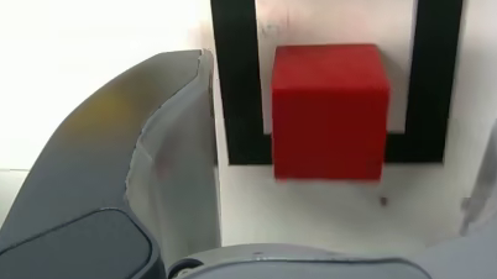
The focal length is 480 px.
Prompt: Is the breadth of the red cube smaller than 2.7 cm? (yes/no)
Response: no

